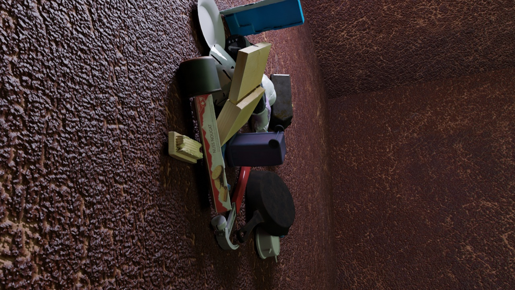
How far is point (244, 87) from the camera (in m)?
0.964
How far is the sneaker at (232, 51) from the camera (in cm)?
119.7
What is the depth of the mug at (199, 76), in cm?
87.2
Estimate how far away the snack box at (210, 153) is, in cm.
87.2
